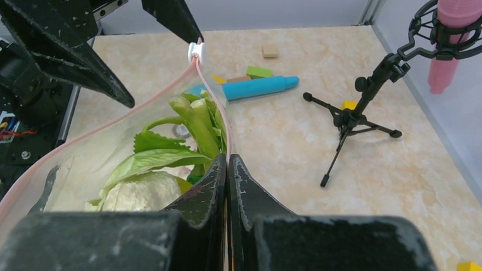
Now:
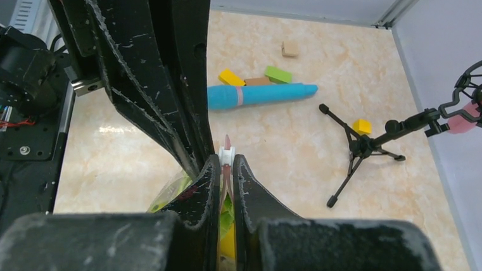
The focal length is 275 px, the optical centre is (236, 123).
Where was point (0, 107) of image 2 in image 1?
[11, 124]
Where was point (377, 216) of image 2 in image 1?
[379, 193]
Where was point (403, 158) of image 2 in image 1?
[399, 133]
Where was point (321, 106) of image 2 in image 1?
[304, 95]
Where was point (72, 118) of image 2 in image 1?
[70, 128]
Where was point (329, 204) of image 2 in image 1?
[323, 184]
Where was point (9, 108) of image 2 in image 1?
[18, 123]
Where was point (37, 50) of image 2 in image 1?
[31, 62]
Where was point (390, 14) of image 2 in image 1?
[367, 13]
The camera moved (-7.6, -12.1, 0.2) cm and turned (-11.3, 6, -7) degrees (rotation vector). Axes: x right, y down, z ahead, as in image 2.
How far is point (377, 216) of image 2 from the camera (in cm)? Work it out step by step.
In image 1: (379, 193)
Lens distortion: small
Without the rotation = (379, 193) rotated by (11.3, -6, 7) degrees = (335, 149)
Shift in y = 149 − 216 = -67 px
Pixels from centre = 149 − 123 = 26 px
Depth = (focal length × move down − pixels from centre × move ahead) ÷ shift = (275 × (-12.1) − 26 × 0.2) ÷ (-67) = (-3327.5 − 5.2) ÷ (-67) = -3332.7 ÷ (-67) = 49.7 cm
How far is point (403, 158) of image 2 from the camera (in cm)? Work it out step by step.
In image 1: (399, 133)
Lens distortion: small
Without the rotation = (399, 133) rotated by (11.3, -6, 7) degrees = (364, 97)
Shift in y = 97 − 158 = -61 px
Pixels from centre = 97 − 123 = -26 px
Depth = (focal length × move down − pixels from centre × move ahead) ÷ shift = (275 × (-12.1) − (-26) × 0.2) ÷ (-61) = (-3327.5 − (-5.2)) ÷ (-61) = -3322.3 ÷ (-61) = 54.5 cm
